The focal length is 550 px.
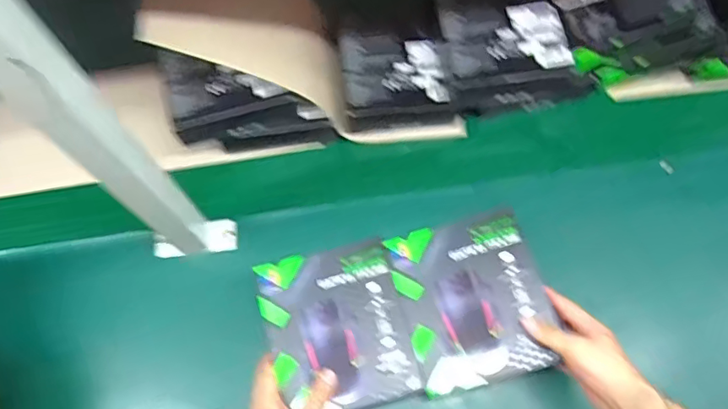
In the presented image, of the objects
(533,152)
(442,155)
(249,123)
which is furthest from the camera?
(442,155)

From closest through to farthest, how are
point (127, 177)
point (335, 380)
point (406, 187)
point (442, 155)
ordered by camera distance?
point (127, 177) → point (335, 380) → point (406, 187) → point (442, 155)

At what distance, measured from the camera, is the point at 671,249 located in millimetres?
770

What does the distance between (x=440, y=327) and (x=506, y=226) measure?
13.9 cm

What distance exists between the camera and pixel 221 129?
0.693 meters

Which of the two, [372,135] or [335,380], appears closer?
[335,380]

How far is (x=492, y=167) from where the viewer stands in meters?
0.932

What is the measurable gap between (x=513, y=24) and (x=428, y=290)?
366mm

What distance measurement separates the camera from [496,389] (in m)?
0.649

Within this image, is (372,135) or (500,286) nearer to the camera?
(500,286)

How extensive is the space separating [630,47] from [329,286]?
49.6 centimetres

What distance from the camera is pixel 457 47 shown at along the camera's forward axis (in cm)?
68.7

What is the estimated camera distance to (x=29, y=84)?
14.25 inches

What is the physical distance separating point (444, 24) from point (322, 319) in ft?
1.319

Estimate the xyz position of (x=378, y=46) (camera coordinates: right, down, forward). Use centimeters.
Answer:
(2.0, -21.5, 74.8)

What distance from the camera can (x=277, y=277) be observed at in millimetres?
638

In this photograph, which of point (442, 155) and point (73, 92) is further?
point (442, 155)

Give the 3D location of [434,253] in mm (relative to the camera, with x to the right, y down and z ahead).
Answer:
(82, 57, 638)

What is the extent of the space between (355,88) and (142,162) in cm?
32.3

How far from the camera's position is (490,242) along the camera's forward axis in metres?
0.632

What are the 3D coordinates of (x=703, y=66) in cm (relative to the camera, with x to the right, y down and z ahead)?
(46.7, -19.0, 75.1)

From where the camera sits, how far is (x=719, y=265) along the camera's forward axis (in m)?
0.720

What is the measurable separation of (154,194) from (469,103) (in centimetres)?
41.2
